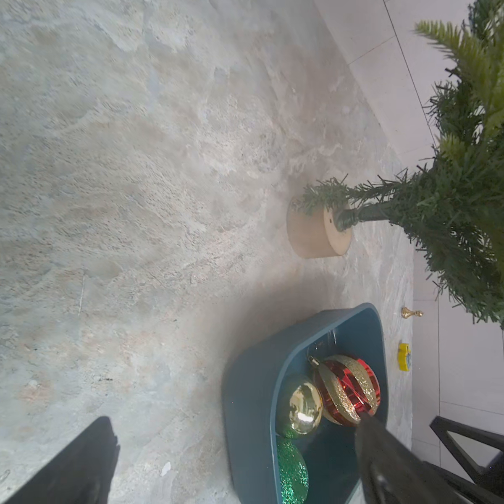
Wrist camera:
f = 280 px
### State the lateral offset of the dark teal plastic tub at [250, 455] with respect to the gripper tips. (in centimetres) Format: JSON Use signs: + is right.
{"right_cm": 1.0}

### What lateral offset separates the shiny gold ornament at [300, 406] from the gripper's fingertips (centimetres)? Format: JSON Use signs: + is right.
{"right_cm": 5.8}

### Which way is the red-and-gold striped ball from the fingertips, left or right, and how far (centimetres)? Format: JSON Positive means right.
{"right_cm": 11.7}

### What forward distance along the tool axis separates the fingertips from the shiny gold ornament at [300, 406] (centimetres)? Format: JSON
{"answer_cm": 11.5}

